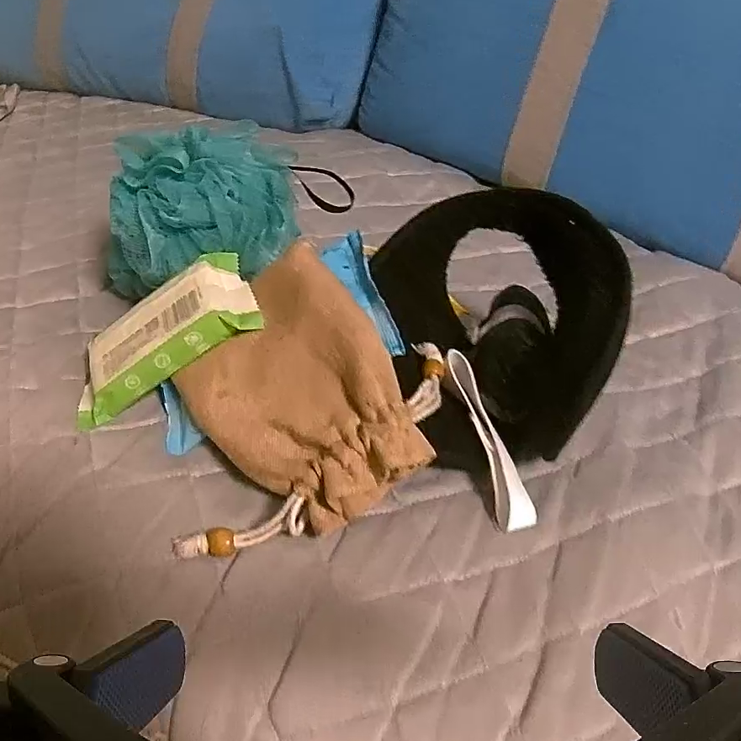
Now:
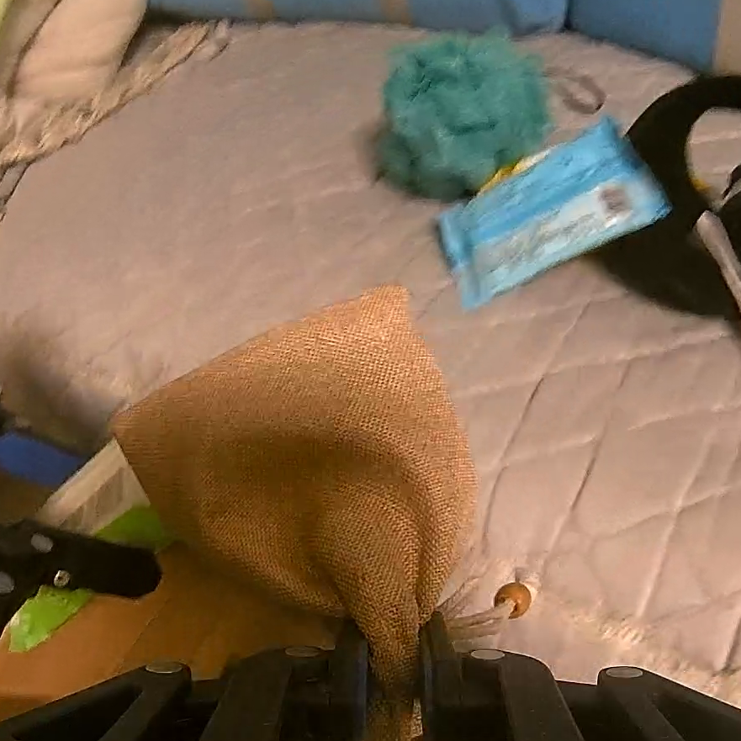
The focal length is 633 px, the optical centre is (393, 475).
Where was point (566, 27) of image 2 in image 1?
[351, 124]
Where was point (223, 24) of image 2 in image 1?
[12, 90]
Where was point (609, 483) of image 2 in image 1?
[313, 673]
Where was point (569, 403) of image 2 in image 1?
[272, 575]
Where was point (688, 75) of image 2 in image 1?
[470, 185]
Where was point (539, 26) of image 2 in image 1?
[321, 121]
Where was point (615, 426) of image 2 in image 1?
[323, 605]
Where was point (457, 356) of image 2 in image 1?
[151, 512]
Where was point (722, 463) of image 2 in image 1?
[450, 647]
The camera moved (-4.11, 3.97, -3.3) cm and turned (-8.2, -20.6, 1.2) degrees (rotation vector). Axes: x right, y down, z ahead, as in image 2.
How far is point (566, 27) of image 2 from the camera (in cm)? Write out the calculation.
Same point in image 1: (351, 124)
Lens distortion: too large to triangulate
Depth by eye ≈ 55.0 cm
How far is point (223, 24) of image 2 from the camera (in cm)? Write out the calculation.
Same point in image 1: (12, 90)
Lens distortion: too large to triangulate
Depth by eye ≈ 69.8 cm
